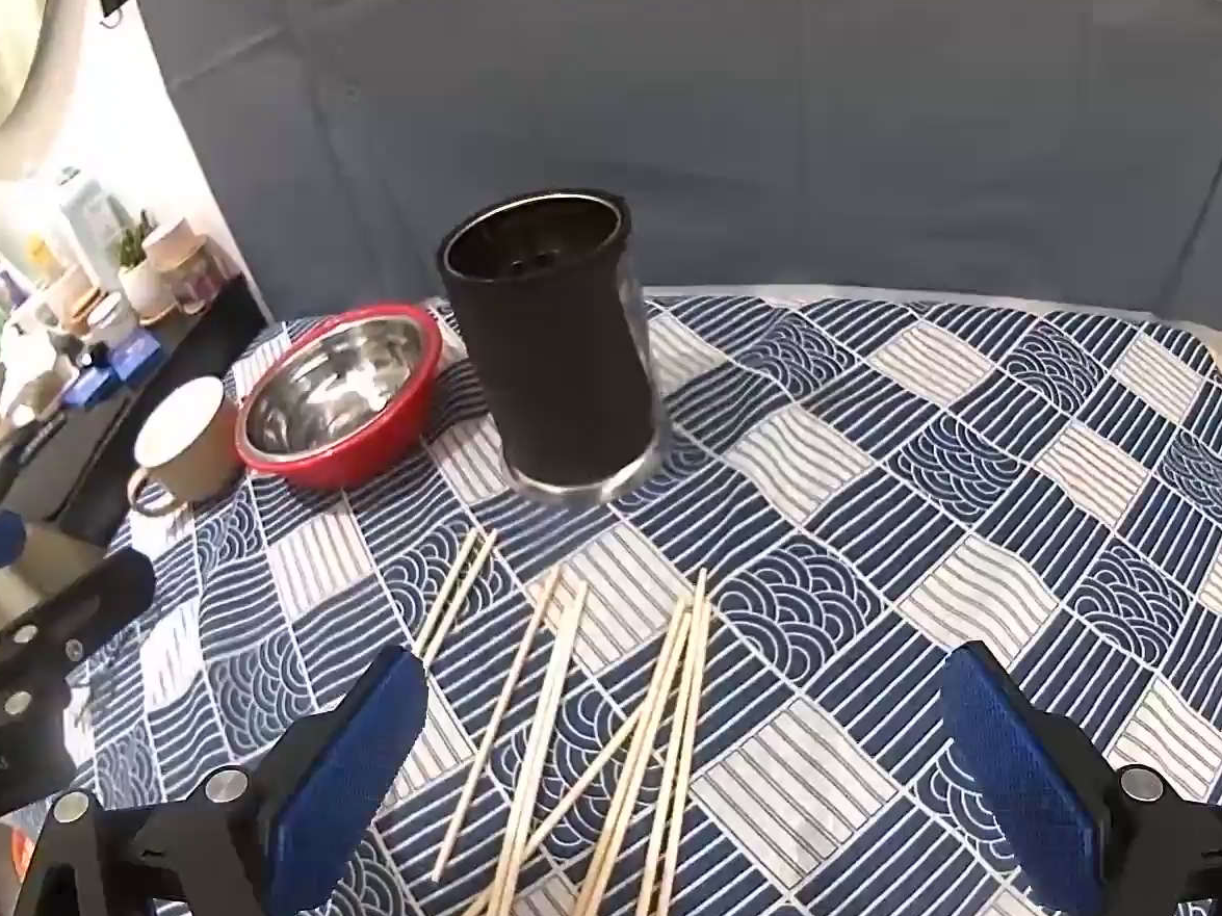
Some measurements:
the black utensil cup major axis length = 194 mm.
the black utensil cup breadth = 98 mm.
the black utensil cup camera range = 293 mm.
